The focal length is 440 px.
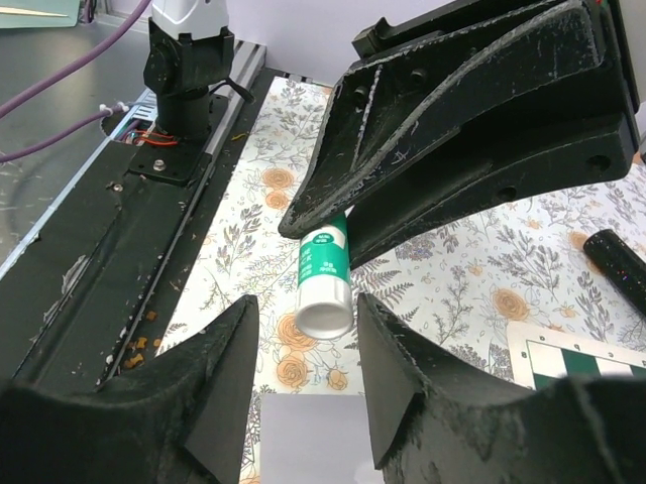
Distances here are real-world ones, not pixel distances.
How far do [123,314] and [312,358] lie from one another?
17.0 centimetres

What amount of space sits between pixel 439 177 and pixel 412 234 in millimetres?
26

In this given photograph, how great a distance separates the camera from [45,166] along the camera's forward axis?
0.474 m

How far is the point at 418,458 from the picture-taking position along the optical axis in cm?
6.2

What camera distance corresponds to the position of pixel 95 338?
35.6 cm

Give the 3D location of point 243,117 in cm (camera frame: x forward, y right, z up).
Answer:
(62.1, -11.3, 17.8)

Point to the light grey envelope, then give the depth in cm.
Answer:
[311,444], 33.5 cm

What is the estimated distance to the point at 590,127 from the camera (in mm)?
155

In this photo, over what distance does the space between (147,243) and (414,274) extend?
0.281 metres

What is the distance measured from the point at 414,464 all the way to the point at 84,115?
2.020 feet

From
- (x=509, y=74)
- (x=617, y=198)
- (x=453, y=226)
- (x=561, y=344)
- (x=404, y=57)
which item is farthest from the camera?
(x=617, y=198)

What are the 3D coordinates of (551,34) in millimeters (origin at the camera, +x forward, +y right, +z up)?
(132, 68, 62)

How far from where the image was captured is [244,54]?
2.436 feet

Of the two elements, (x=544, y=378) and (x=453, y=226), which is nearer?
(x=544, y=378)

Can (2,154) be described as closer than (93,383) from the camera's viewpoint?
No

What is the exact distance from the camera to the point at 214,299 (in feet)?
1.330

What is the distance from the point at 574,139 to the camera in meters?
0.154

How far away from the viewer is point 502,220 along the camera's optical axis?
576 mm
